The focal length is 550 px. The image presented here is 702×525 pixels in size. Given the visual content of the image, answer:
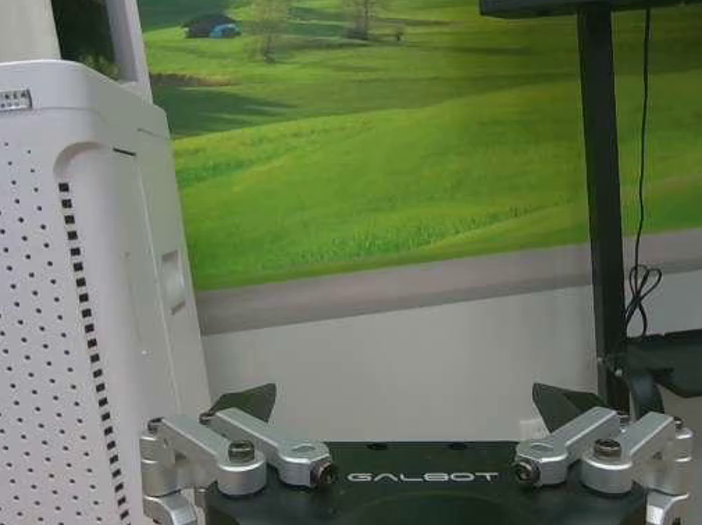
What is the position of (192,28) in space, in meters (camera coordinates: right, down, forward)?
(-0.280, -0.415, 0.986)

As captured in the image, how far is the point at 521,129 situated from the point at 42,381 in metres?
0.866

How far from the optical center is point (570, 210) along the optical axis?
1040mm

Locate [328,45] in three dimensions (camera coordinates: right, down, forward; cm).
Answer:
(-4.0, -39.2, 99.4)

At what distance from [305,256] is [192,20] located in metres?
0.464

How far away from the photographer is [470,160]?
1024 mm

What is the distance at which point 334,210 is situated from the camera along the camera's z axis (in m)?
1.032

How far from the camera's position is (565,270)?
3.462 feet

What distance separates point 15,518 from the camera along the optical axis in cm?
51.8

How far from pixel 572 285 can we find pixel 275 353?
0.593 meters

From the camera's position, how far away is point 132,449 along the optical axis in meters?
0.534

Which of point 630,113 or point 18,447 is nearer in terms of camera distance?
point 18,447

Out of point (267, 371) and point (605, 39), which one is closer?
point (605, 39)

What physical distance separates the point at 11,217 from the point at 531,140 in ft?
2.792

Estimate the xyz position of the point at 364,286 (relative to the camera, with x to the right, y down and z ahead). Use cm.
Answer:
(2.7, 4.7, 105.2)

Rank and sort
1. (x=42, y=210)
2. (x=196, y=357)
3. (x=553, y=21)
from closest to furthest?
(x=42, y=210) → (x=196, y=357) → (x=553, y=21)

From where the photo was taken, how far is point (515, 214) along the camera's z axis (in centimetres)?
103.9

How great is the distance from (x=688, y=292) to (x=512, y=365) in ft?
1.268

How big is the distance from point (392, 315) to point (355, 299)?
0.262 feet

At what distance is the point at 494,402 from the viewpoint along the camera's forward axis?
1.086 m

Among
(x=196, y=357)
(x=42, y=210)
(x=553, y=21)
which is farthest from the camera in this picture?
(x=553, y=21)

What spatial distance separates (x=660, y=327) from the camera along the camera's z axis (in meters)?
1.075

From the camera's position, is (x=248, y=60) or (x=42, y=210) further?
(x=248, y=60)
